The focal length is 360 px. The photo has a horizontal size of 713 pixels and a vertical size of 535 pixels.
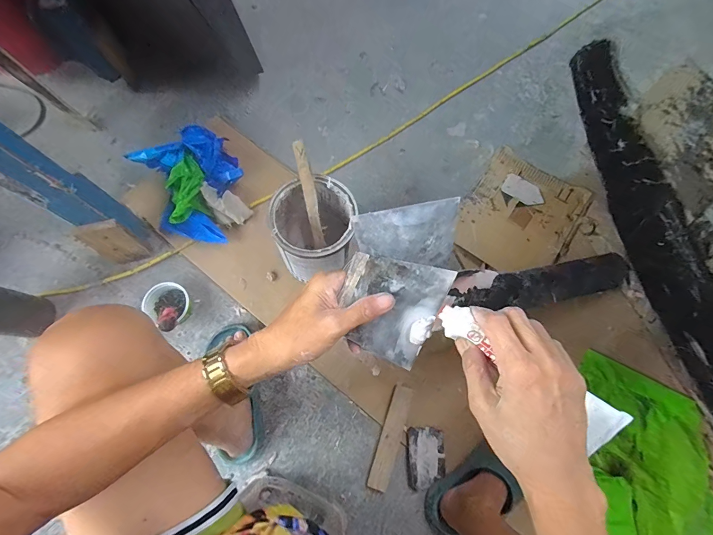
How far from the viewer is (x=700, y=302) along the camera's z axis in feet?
2.758

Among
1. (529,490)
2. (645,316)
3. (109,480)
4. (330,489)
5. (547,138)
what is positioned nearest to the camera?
(529,490)

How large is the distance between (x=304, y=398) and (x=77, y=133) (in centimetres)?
87.5

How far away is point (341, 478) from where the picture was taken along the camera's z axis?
71.3 centimetres

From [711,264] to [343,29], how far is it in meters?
1.162

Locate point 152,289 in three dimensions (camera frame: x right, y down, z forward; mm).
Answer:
(-434, 46, 762)

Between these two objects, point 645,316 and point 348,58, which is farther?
point 348,58

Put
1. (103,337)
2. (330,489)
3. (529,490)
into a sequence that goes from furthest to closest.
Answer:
(330,489) > (103,337) > (529,490)

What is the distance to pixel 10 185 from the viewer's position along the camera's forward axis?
2.173 ft

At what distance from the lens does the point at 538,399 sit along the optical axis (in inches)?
9.94

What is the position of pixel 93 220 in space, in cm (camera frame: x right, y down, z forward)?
(-49.0, -8.9, 67.1)

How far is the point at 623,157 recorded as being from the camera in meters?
0.934

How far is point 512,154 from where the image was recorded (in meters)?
0.948

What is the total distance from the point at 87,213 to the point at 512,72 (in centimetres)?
110.6

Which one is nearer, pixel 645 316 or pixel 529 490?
pixel 529 490

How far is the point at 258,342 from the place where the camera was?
0.304m

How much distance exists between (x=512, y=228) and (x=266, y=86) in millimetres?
753

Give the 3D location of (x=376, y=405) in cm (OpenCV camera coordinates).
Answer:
(4.2, 28.9, 75.0)

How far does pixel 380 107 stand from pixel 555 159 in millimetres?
485

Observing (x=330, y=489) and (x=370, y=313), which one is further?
(x=330, y=489)

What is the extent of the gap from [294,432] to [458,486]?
33.2cm

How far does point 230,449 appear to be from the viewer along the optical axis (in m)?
0.636

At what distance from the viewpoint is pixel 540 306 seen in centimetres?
71.4
